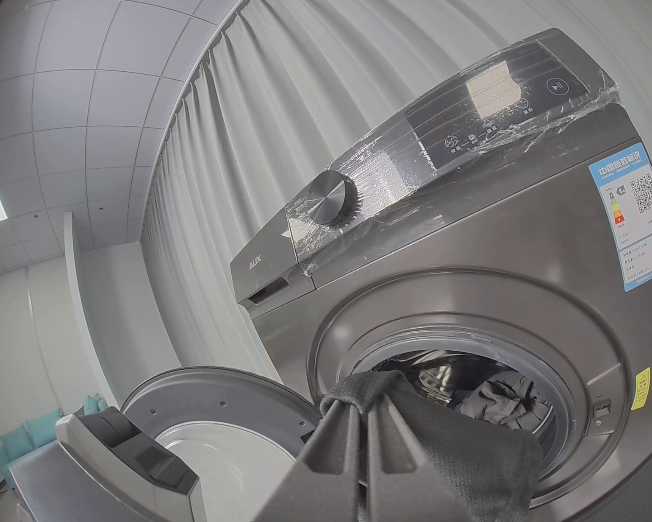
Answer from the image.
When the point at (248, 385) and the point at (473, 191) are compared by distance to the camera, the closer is the point at (473, 191).
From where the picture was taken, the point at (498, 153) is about 131 mm away.
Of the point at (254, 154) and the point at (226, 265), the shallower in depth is the point at (254, 154).
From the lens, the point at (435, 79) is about 547 mm away.
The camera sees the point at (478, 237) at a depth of 159 mm.
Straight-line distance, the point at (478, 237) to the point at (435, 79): 734 mm.
